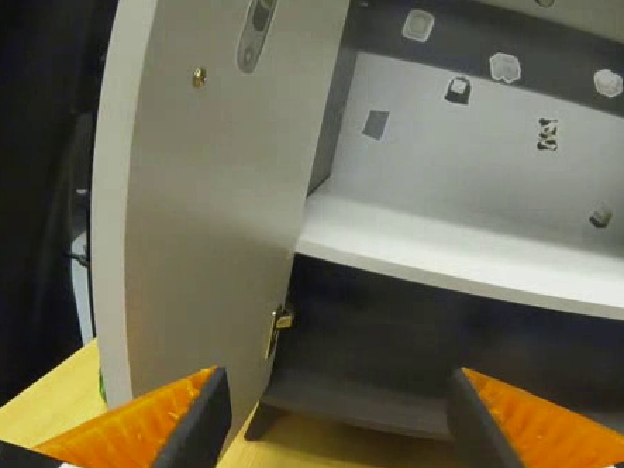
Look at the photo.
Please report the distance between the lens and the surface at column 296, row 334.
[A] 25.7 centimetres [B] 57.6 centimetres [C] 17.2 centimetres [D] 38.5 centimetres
B
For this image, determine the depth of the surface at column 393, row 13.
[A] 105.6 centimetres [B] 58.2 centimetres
B
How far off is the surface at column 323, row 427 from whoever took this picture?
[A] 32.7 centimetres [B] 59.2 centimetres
B
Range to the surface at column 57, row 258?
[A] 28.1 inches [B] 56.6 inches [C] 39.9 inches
A
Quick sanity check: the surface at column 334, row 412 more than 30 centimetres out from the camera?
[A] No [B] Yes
B
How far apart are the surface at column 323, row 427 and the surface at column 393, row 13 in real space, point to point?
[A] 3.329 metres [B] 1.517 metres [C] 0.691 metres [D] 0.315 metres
C
